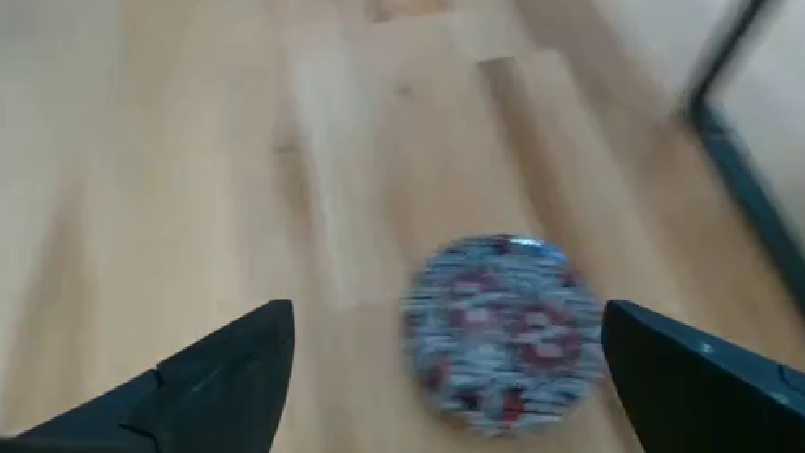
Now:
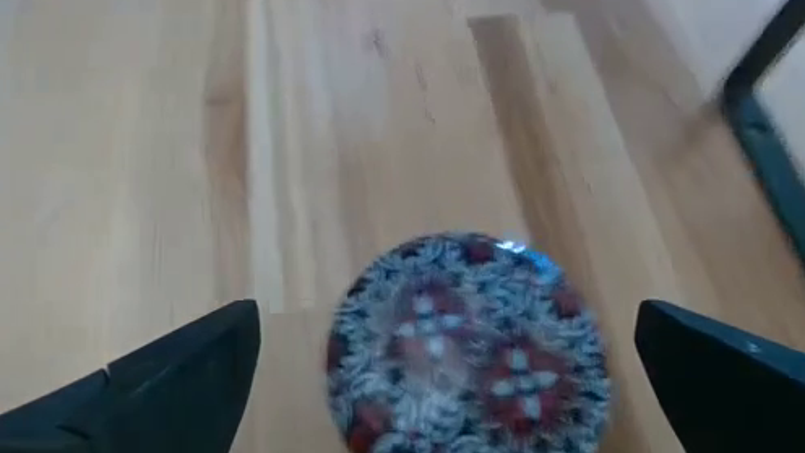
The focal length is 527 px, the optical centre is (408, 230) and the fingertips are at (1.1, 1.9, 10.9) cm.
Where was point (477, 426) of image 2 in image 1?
[517, 365]
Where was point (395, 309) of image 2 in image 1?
[454, 287]
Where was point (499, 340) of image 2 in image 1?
[524, 307]
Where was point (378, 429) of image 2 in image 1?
[446, 373]
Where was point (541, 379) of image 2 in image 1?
[559, 326]
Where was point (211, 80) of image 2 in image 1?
[277, 133]
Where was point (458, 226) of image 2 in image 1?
[484, 229]
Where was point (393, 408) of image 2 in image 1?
[455, 358]
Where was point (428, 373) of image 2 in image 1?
[477, 333]
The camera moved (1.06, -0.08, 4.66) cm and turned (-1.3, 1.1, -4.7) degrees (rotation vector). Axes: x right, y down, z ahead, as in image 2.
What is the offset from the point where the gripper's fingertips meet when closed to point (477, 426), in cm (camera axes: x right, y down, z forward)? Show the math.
Match in image 1: (517, 365)
Lens distortion: small
With the camera's turn undone = (517, 365) rotated by (1.3, -1.1, 4.7) degrees = (495, 360)
Parallax in y = 360 − 426 = -66 px
Pixels from centre = 360 − 230 = 130 px
Depth = (focal length × move down − pixels from centre × move ahead) / parallax = (527 × (-0.08) − 130 × 4.66) / (-66) = (-42.16 − 605.8) / (-66) = -647.96 / (-66) = 9.8 cm
Right of the camera = (x − centre x) × depth / focal length = (477 − 408) × 9.8 / 527 = 1.3 cm
Down from the camera = (y − centre y) × depth / focal length = (426 − 230) × 9.8 / 527 = 3.6 cm
Offset = (right, down, depth) − fingertips = (1.3, 3.6, 9.8) − (1.1, 1.9, 10.9) = (0.2, 1.7, -1.1) cm
Between the fingers? maybe
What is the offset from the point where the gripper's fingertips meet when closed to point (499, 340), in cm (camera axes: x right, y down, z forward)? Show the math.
Match in image 1: (524, 307)
Lens distortion: small
With the camera's turn undone = (524, 307) rotated by (1.3, -1.1, 4.7) degrees = (507, 303)
Parallax in y = 303 − 340 = -37 px
Pixels from centre = 303 − 230 = 73 px
Depth = (focal length × move down − pixels from centre × move ahead) / parallax = (527 × (-0.08) − 73 × 4.66) / (-37) = (-42.16 − 340.18) / (-37) = -382.34 / (-37) = 10.3 cm
Right of the camera = (x − centre x) × depth / focal length = (499 − 408) × 10.3 / 527 = 1.8 cm
Down from the camera = (y − centre y) × depth / focal length = (340 − 230) × 10.3 / 527 = 2.1 cm
Offset = (right, down, depth) − fingertips = (1.8, 2.1, 10.3) − (1.1, 1.9, 10.9) = (0.7, 0.2, -0.6) cm
Between the fingers? yes
